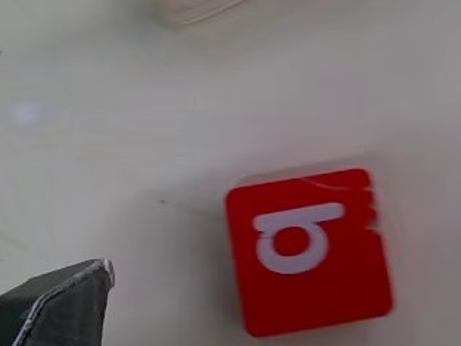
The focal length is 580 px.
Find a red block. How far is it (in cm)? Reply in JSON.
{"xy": [307, 243], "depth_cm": 10.9}
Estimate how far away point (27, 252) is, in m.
0.120
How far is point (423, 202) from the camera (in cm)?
11.9
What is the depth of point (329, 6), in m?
0.124
